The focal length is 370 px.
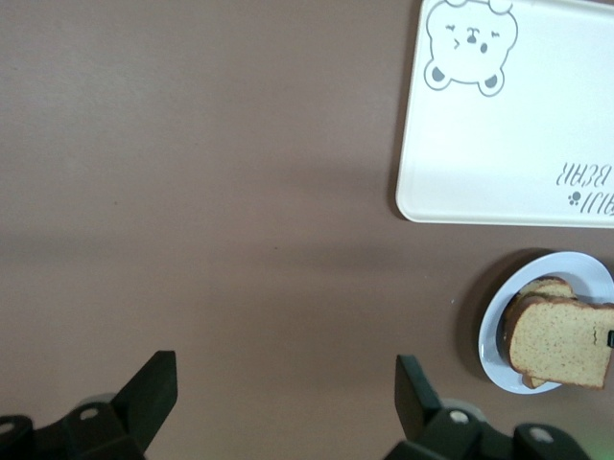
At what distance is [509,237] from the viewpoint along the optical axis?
1.642 ft

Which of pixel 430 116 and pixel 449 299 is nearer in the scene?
pixel 430 116

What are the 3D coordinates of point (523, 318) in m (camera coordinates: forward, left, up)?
(0.478, -0.276, -0.109)

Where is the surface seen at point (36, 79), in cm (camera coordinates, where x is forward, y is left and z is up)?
(34.9, 25.8, 14.7)

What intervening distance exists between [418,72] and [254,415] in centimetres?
47.4

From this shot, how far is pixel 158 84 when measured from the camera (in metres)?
0.370

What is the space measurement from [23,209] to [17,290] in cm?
9.1

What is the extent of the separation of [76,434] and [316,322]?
0.389 m

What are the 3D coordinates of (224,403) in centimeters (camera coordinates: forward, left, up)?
(48.0, 11.1, -22.0)

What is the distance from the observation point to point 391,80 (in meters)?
0.415

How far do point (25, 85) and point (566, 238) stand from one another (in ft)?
2.197

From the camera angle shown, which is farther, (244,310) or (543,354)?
(543,354)

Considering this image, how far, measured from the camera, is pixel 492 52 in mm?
426

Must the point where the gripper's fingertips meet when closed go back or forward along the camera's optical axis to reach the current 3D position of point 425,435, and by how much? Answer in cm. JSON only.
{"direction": "back", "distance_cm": 6.4}

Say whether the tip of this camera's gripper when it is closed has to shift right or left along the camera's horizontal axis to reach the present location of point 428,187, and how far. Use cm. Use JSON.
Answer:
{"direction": "right", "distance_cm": 15.5}

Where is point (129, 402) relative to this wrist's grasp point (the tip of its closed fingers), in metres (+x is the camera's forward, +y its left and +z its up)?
(-0.049, 0.046, 0.010)

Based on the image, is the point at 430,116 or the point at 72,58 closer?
the point at 72,58

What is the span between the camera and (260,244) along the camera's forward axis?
0.434 metres

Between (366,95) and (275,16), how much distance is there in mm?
125

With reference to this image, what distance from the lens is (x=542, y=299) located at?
0.478 meters

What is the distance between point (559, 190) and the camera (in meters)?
0.494

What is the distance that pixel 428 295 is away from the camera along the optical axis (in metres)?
0.499

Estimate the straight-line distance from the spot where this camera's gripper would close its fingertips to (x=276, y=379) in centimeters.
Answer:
34.7

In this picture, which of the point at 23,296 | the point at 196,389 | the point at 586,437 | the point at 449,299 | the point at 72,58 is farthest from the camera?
the point at 586,437

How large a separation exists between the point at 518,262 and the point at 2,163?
2.036 feet

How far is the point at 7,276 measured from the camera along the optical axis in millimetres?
388

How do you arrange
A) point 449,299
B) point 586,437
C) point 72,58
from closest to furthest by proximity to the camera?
point 72,58
point 449,299
point 586,437
